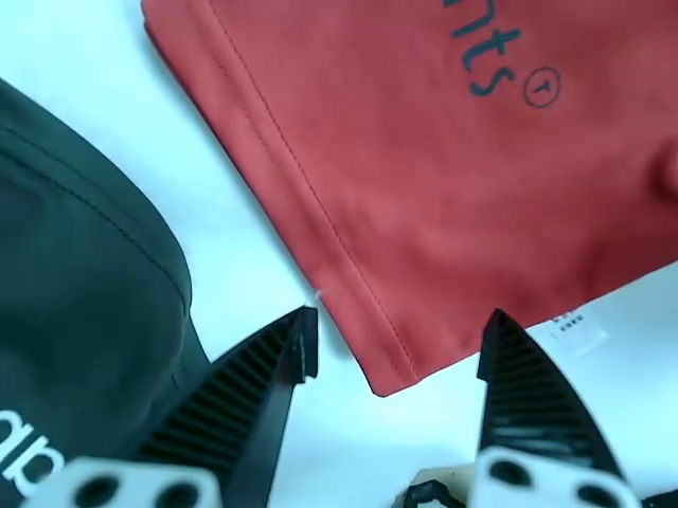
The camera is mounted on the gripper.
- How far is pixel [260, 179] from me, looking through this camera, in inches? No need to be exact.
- 6 in
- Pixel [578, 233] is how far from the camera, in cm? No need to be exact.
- 16 cm
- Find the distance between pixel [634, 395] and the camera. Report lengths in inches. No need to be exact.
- 8 in
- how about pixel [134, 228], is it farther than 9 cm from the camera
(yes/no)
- yes
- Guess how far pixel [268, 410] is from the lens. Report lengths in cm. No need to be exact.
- 10 cm
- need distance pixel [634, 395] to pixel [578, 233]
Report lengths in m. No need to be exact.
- 0.09 m
